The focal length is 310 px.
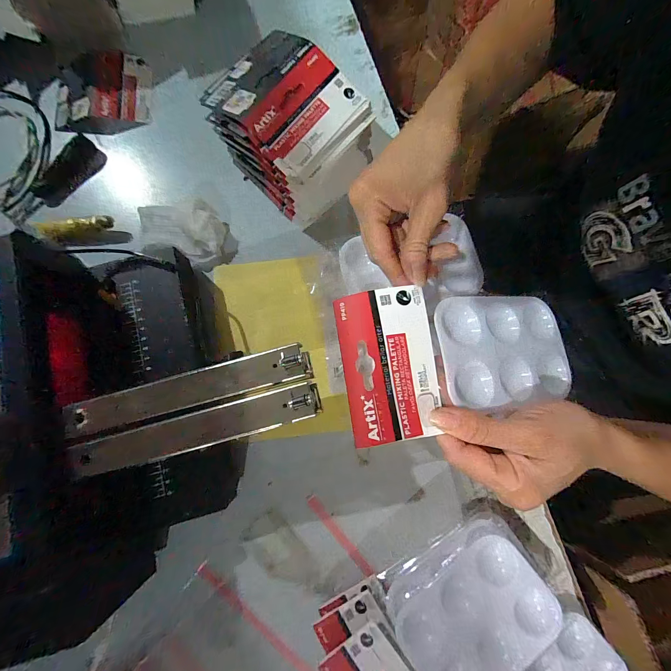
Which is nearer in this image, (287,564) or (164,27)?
(287,564)

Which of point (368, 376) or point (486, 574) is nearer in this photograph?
point (368, 376)

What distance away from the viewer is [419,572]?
274mm

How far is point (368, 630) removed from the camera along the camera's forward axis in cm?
26.1

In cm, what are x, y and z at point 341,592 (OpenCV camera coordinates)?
(0.6, 24.1, 28.9)

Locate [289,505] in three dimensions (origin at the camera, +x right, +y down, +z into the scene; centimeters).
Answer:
(-4.7, 17.5, 31.6)

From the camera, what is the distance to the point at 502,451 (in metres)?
0.19

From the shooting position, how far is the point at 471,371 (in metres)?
0.22

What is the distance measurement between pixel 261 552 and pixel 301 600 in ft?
0.18

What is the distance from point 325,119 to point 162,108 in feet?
0.85

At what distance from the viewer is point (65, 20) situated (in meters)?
0.39

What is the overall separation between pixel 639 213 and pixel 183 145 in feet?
1.54

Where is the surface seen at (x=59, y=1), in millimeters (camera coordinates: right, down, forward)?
(-338, -408, 376)

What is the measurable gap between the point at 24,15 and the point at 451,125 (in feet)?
1.83

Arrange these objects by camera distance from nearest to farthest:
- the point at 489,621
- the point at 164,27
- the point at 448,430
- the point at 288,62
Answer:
the point at 448,430 → the point at 489,621 → the point at 288,62 → the point at 164,27

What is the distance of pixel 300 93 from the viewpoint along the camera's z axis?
0.915 feet

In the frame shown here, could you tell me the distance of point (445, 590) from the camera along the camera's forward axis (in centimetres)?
26.1

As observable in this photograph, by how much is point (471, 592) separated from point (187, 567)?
262 mm

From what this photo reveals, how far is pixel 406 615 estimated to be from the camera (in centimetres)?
25.9

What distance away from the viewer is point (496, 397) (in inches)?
8.48

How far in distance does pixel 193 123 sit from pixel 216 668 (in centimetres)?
59.7

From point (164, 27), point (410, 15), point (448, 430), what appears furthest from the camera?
point (410, 15)

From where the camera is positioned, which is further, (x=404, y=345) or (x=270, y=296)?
(x=270, y=296)
